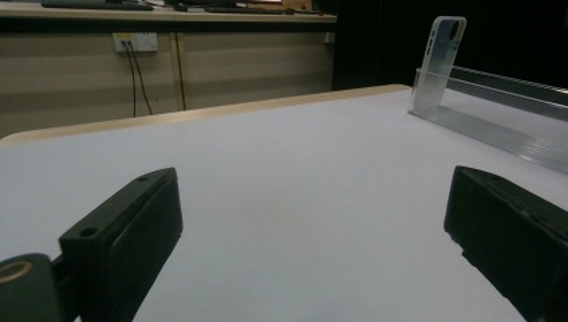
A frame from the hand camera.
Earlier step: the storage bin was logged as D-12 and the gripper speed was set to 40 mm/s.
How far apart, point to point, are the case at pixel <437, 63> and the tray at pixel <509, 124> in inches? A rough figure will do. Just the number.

6

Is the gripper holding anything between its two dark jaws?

No, nothing.

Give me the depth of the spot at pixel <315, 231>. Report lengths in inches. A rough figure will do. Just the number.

9

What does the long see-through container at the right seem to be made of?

Clear plastic

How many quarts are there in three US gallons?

Three US gallons is 12 quarts.

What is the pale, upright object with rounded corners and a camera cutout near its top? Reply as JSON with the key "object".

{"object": "phone case"}

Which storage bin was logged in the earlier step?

D-12

